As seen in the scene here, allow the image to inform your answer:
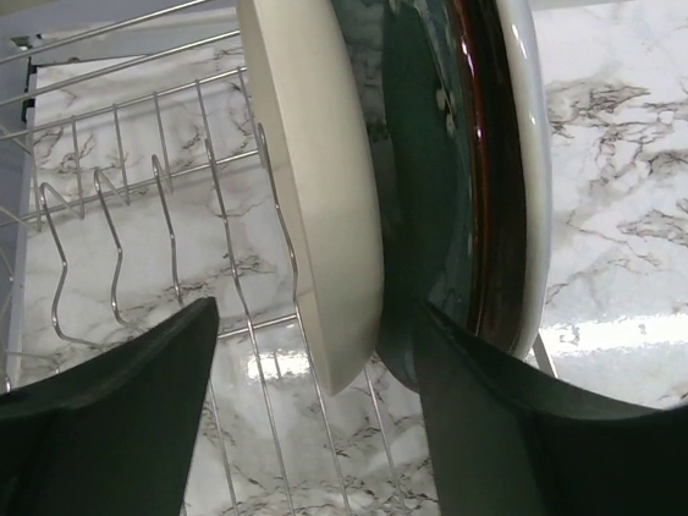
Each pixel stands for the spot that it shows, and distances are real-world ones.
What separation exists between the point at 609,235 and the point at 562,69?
0.121 meters

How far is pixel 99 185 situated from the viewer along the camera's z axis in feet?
1.073

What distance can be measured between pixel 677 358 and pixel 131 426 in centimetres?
31.8

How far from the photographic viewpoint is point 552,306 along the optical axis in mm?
302

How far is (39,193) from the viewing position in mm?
334

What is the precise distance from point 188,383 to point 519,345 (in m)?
0.087

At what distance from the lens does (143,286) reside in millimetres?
316

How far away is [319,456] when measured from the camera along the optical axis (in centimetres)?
29.1

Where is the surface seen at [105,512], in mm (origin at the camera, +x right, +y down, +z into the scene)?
(-40, 42, 78)

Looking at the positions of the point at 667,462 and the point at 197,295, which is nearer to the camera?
the point at 667,462

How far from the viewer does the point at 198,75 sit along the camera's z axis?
1.130ft

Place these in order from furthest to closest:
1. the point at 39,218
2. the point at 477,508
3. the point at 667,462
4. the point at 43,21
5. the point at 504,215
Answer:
the point at 43,21 → the point at 39,218 → the point at 504,215 → the point at 477,508 → the point at 667,462

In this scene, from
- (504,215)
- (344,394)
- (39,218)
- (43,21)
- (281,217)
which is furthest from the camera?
(43,21)

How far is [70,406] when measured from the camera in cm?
7.0

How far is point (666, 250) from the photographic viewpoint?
0.305 meters

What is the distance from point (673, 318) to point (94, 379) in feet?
1.071

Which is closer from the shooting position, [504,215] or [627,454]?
[627,454]

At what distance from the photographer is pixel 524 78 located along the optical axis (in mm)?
96

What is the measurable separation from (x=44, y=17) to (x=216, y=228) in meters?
0.229

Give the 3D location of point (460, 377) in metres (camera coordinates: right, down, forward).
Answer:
(0.023, 0.023, 0.095)

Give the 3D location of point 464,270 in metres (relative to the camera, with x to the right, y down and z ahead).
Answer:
(0.032, 0.003, 0.126)

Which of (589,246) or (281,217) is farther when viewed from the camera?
(589,246)

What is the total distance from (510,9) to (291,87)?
52 millimetres
